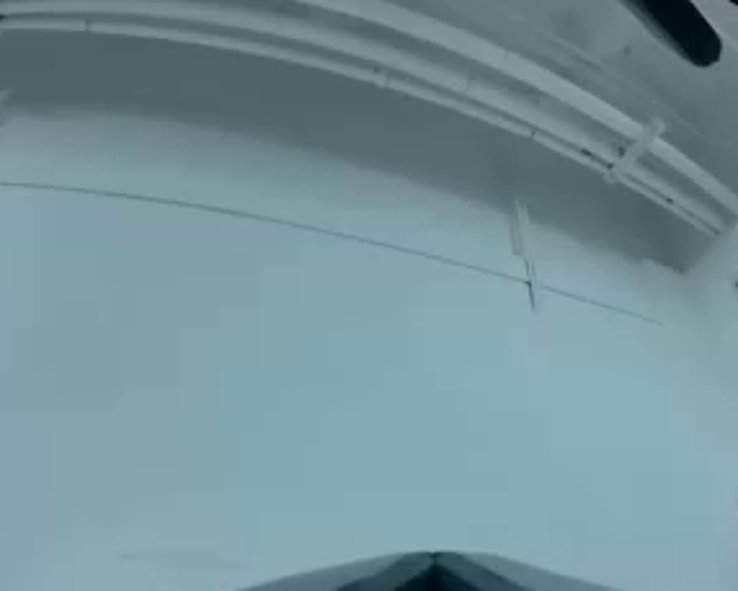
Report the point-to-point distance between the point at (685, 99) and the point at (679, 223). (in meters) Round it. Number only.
0.8
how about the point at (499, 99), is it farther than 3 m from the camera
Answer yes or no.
no
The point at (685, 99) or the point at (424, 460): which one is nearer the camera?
point at (424, 460)
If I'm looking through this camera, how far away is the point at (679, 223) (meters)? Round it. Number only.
1.9
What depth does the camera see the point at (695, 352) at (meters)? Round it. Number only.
1.5
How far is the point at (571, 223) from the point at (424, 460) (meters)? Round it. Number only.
1.4
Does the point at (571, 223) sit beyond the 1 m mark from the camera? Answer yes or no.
yes
